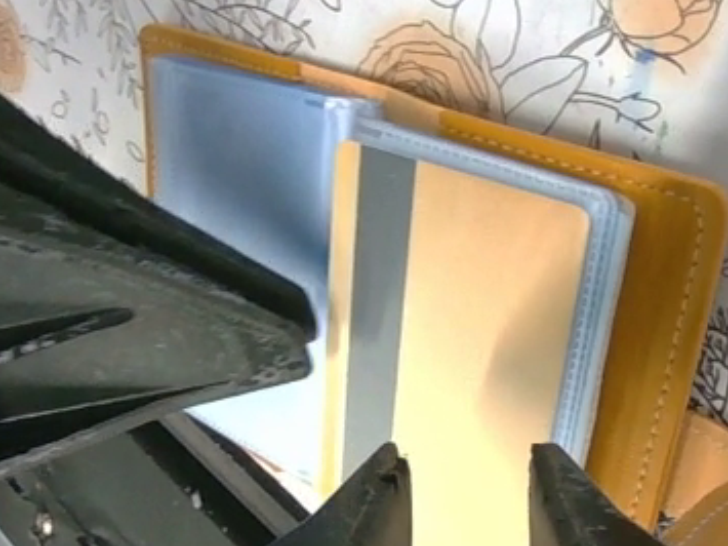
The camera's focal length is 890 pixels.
Is point (216, 534) at a shallower depth than point (136, 298)? (Y/N)
=> N
Which is nearer to us in this shot, point (663, 315) or point (474, 495)?
=> point (663, 315)
distance from camera to point (279, 278) in cm?
=> 18.6 cm
